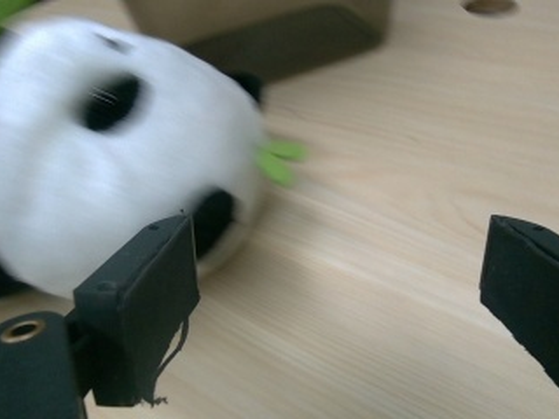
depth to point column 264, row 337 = 6.9 in.
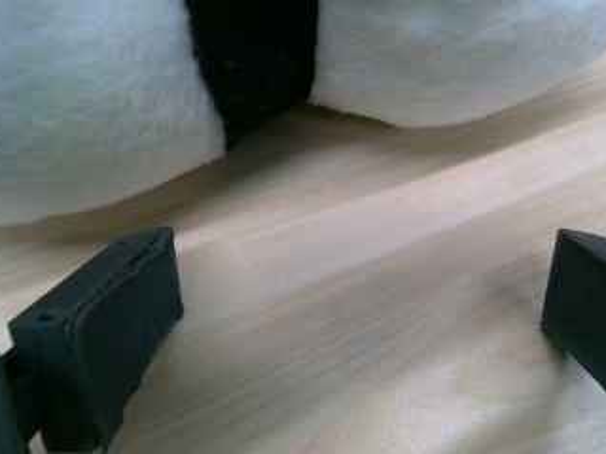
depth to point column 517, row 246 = 4.3 in.
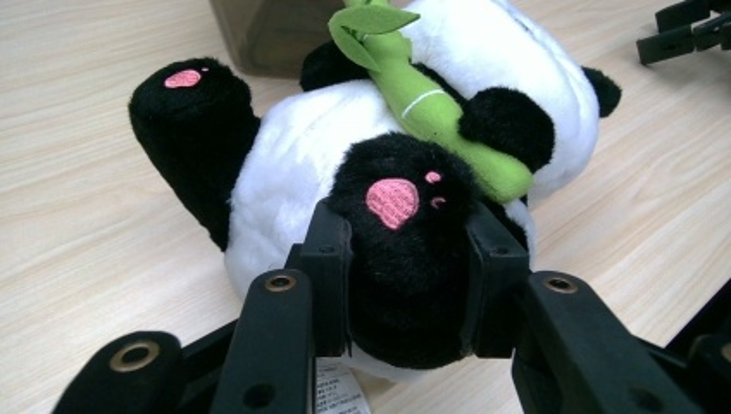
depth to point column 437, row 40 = 5.5 in.
